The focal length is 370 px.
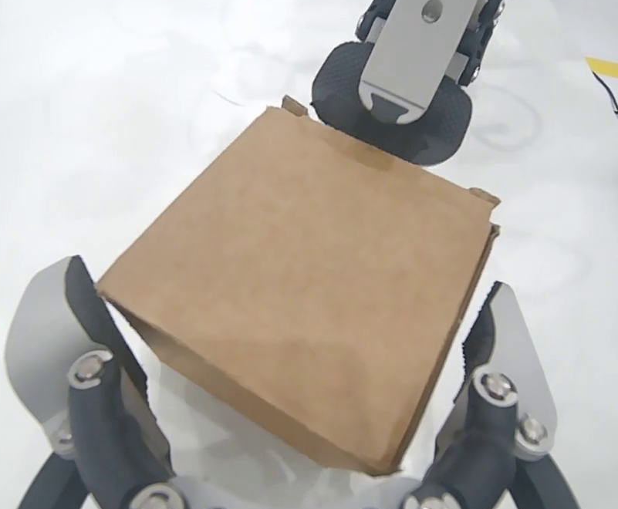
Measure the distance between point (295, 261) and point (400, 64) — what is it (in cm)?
6.3

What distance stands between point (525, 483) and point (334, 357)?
0.157ft

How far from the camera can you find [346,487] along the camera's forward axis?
14.4cm

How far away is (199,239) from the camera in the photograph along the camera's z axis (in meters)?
0.100

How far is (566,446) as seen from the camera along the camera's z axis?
0.163 m

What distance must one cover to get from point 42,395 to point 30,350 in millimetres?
10

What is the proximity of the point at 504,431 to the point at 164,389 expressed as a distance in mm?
130

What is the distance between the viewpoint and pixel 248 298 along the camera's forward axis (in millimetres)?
92

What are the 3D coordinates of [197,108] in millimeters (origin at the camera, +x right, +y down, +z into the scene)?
(-70, -92, 233)

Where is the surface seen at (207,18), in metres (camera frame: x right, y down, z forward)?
(-0.077, -0.179, 0.279)

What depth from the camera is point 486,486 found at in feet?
0.210

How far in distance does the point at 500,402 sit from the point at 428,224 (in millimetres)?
54

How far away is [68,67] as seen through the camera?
236mm

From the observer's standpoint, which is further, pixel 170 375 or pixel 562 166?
pixel 562 166

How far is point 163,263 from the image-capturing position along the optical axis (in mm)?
95

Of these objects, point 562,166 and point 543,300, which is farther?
point 562,166

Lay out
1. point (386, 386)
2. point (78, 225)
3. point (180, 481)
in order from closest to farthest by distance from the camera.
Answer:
point (180, 481) → point (386, 386) → point (78, 225)

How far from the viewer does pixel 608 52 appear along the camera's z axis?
1.461 metres

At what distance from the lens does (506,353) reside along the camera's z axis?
91mm

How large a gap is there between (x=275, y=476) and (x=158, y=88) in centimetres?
23.4

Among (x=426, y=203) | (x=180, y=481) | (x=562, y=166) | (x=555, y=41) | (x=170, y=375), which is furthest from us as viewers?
(x=555, y=41)

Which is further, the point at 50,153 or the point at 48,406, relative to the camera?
the point at 50,153

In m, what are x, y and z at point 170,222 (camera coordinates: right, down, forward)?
(-0.038, -0.009, 0.102)
